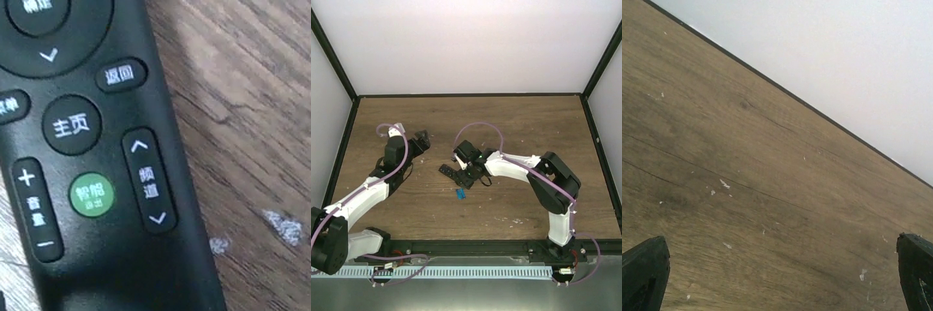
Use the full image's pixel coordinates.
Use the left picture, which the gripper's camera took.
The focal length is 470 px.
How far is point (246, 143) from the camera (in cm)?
10.8
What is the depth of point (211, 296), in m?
0.098
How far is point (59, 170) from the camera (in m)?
0.094
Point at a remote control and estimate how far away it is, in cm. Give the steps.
Location: (76, 170)
Edge pixels: (4, 180), (179, 133)
Size in the image = √((179 - 4)² + (180 - 133)²) = 181 px
Physical size ≈ 3.8 cm
Depth = focal length · physical size / size in the image = 470 · 3.8 / 181 = 9.9 cm
